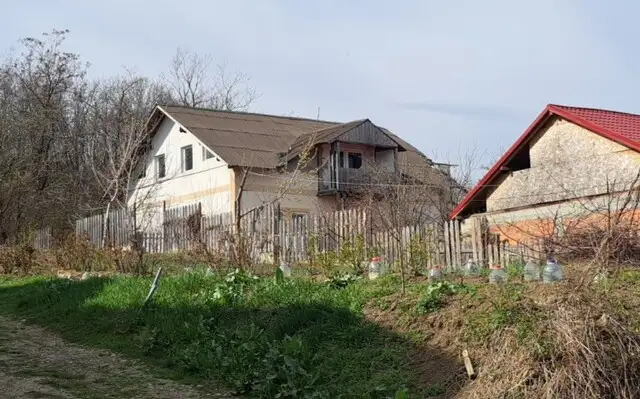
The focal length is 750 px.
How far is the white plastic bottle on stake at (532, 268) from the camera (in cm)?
939.1
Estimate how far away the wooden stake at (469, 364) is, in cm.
701.2
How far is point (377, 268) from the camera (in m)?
11.625
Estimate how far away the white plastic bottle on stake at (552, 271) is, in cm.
858.6
